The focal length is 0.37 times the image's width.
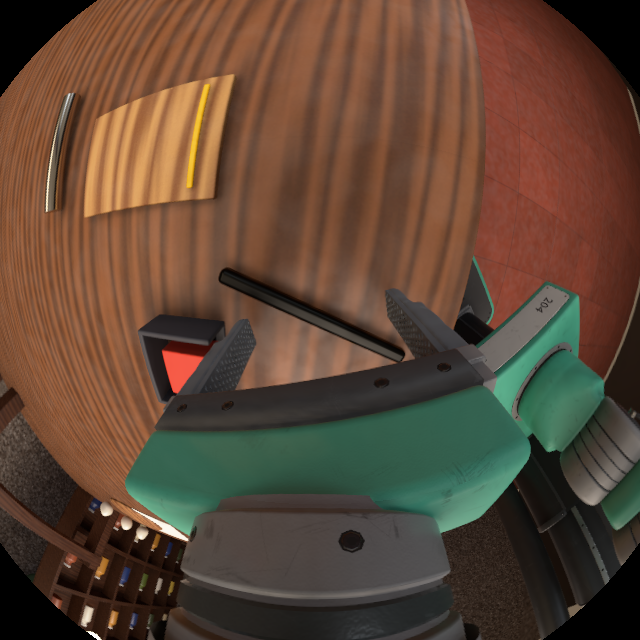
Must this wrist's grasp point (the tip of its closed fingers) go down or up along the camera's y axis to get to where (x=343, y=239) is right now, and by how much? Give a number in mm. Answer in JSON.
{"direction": "up", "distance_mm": 62}

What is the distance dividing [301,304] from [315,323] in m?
0.019

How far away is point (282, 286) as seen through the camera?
0.192 meters

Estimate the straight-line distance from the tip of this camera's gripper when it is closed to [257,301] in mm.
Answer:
55

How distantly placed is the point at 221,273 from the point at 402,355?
17.2 centimetres

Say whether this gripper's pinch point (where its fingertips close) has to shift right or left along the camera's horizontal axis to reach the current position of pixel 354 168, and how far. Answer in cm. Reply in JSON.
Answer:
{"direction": "right", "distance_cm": 2.8}

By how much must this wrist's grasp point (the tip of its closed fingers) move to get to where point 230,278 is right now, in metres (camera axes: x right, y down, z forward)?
(-0.069, -0.031, -0.011)

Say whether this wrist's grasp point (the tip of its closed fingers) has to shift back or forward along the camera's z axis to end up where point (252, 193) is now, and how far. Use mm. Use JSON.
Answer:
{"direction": "back", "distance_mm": 25}

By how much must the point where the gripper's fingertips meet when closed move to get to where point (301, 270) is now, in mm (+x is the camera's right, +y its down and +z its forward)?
(-13, -38, 1)

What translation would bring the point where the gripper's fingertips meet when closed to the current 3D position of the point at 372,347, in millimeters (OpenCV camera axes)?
(47, 26, 14)

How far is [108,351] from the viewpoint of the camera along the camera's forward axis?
0.219 m

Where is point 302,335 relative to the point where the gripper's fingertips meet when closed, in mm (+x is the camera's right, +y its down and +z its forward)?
(-14, 16, 25)

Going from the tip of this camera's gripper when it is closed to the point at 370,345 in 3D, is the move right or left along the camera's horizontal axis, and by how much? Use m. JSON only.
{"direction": "right", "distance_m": 0.045}

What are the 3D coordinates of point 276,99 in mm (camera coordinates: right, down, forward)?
(-35, -178, 128)

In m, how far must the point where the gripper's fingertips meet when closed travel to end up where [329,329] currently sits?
0.015

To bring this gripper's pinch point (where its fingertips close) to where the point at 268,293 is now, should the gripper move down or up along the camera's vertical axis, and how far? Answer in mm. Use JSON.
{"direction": "up", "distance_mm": 19}

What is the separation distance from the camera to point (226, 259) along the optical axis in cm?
18.2

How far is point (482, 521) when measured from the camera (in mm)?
2375

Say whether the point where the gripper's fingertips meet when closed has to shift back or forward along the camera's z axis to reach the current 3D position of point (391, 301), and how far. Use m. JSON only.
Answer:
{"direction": "back", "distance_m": 0.025}
